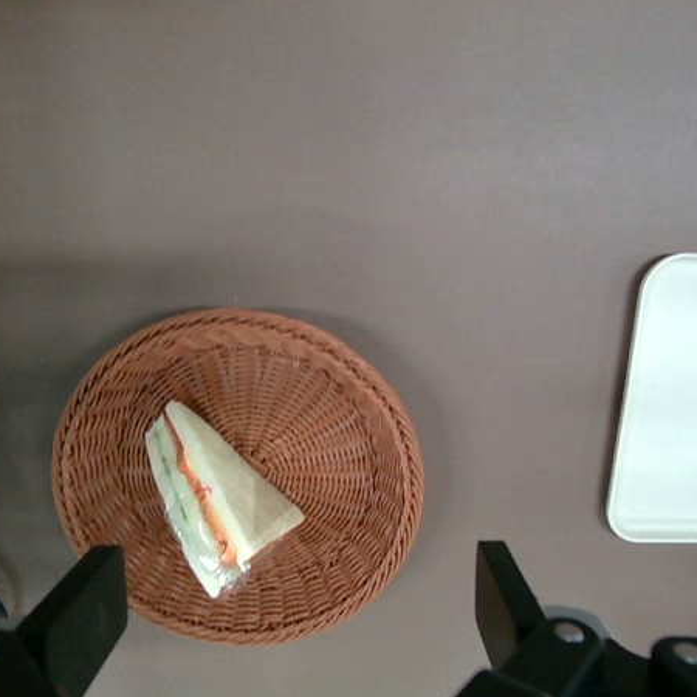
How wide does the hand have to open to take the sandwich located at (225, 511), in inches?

3.0

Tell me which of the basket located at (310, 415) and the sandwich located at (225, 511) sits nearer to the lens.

sandwich

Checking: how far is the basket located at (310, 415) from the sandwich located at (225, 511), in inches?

4.5

